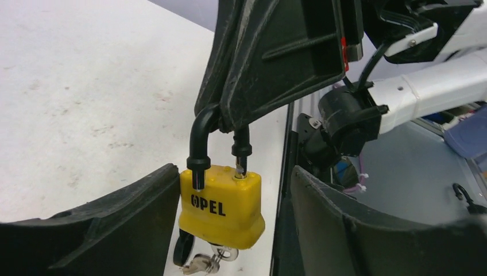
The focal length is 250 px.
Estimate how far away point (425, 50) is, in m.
0.220
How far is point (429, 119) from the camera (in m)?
0.747
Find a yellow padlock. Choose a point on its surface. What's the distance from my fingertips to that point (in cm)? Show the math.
Where the fingertips would meet: at (233, 169), depth: about 14.9 cm
Yellow padlock: at (220, 218), depth: about 12.1 cm
Forward = object depth - fingertip depth = 12.1 - 14.9 = -2.8 cm
Right of the fingertips: about -0.5 cm
Down from the fingertips: about 2.1 cm
Total distance = sqrt(forward^2 + right^2 + down^2) = sqrt((-2.8)^2 + (-0.5)^2 + 2.1^2) = 3.5 cm
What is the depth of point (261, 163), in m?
0.401
